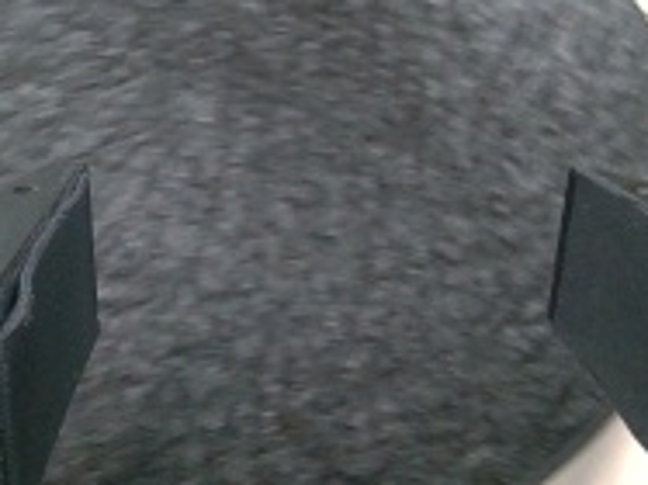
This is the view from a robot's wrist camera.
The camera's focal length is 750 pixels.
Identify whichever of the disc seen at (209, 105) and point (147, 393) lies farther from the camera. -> The disc seen at (209, 105) is more distant.
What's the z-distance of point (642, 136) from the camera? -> It's about 17.8 cm away.
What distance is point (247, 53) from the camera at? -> Point (247, 53) sits about 18.0 cm away.
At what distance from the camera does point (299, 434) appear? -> About 13.6 cm from the camera.
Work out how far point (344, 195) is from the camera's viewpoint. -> It's roughly 16.5 cm from the lens.
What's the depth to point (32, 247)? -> 7.7 cm, roughly.
